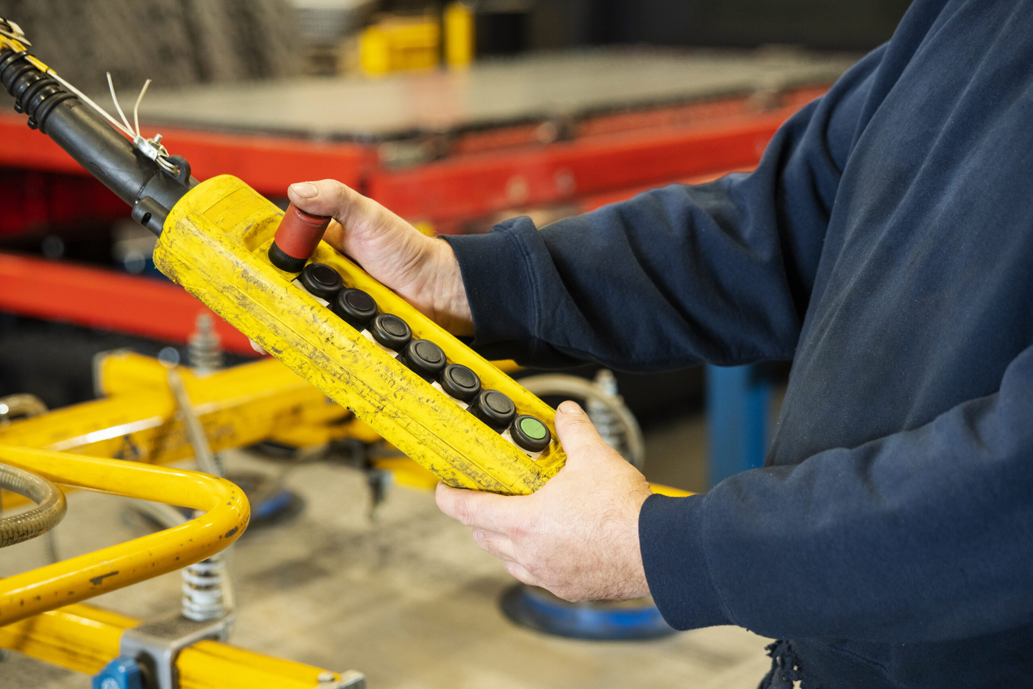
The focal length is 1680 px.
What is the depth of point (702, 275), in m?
1.46
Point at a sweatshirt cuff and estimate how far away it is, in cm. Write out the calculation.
Position in the image: (679, 562)
Endpoints: (660, 495), (696, 628)
Apparent span = √((696 - 660)² + (628 - 495)²) = 138 px
True span ≈ 9.5 cm
Depth = focal length × true span / apparent span = 1680 × 9.5 / 138 = 115.7 cm
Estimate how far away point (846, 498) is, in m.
1.12
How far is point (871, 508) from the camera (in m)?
1.11
